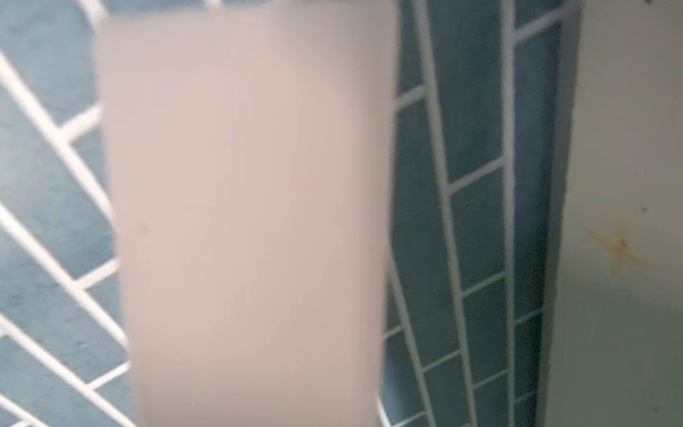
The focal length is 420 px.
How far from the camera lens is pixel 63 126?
0.159m

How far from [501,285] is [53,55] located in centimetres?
31.1

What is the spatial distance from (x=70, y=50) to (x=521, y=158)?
0.241 metres

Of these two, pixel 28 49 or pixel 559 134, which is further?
pixel 559 134

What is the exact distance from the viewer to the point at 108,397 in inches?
9.04

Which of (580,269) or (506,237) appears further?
(506,237)

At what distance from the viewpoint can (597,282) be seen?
0.254 meters

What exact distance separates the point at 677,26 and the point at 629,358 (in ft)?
0.533

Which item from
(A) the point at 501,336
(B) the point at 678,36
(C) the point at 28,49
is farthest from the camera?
(A) the point at 501,336

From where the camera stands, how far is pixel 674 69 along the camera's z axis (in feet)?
0.576

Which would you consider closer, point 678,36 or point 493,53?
point 678,36

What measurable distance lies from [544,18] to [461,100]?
4.5 centimetres

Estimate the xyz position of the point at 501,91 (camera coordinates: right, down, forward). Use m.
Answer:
(0.079, -0.057, 0.249)

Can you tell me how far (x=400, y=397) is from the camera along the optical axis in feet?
1.181

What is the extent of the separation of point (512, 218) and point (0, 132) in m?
0.289

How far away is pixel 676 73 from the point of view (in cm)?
17.6

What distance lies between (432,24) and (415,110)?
3.6 cm

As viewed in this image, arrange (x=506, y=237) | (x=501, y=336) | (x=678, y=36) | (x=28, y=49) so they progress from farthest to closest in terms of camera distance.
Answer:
(x=501, y=336) > (x=506, y=237) > (x=678, y=36) > (x=28, y=49)

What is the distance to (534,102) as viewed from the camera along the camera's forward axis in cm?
25.6

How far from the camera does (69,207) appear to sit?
6.78 inches

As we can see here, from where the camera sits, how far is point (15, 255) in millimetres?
170

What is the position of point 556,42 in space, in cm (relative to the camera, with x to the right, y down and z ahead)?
(9.6, -7.2, 23.2)

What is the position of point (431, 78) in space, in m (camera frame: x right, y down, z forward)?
(0.041, -0.060, 0.228)
